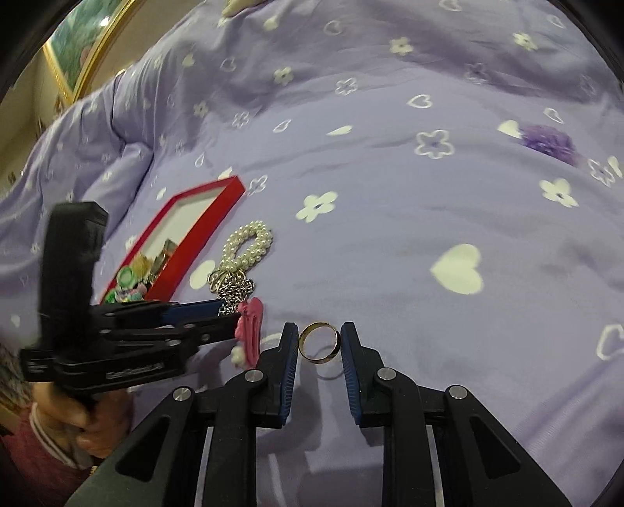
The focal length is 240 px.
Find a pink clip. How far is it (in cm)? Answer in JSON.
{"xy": [250, 332], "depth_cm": 16.3}
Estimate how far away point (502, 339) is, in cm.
10.1
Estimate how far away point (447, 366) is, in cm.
10.8
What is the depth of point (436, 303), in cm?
13.3
